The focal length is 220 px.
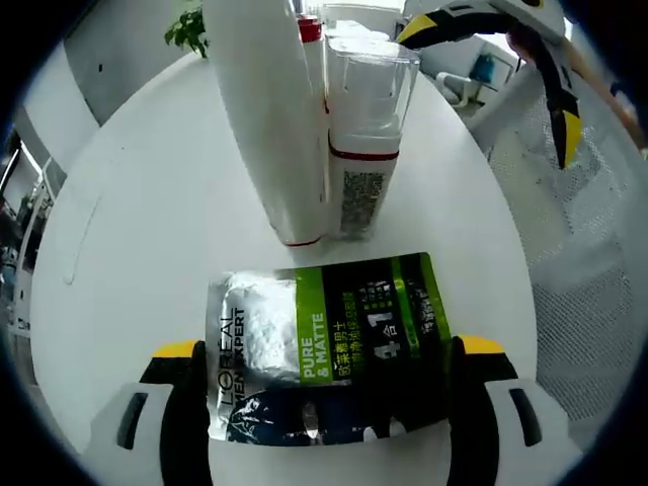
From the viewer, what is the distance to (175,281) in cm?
13.8

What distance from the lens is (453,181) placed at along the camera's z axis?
0.577 ft

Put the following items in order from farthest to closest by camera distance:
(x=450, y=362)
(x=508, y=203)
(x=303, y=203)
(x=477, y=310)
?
(x=508, y=203)
(x=477, y=310)
(x=303, y=203)
(x=450, y=362)

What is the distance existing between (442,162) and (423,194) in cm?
5.8

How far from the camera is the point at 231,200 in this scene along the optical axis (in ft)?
0.55

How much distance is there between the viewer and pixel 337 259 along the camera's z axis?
0.14 metres

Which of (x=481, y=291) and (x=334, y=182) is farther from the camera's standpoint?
(x=481, y=291)

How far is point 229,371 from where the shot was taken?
3.16 inches

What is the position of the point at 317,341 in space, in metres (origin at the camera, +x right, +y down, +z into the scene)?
(-0.005, 0.044, 0.089)

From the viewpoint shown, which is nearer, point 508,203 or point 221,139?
point 508,203

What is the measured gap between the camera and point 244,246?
0.15 meters

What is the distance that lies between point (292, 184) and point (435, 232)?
12.5cm

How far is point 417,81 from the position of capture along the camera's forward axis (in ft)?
0.93

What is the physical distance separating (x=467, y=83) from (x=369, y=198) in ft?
4.55

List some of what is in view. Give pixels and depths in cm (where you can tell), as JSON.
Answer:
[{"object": "white table", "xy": [142, 204]}, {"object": "red-collared pump bottle", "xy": [312, 31]}, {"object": "clear-capped white bottle", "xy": [361, 133]}, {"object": "grey mesh chair", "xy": [587, 262]}, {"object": "tall white tube", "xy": [272, 122], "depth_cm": 4.8}]

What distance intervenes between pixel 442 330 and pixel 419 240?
0.08 metres

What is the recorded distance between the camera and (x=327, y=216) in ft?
0.35

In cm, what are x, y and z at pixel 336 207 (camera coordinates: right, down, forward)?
(0.4, -1.7, 10.2)
